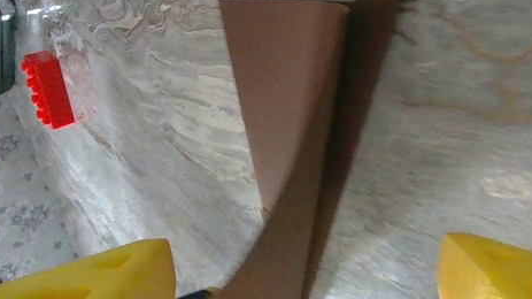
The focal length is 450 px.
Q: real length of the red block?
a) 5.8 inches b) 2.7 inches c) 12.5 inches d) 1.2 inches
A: b
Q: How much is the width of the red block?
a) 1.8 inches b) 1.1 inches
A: b
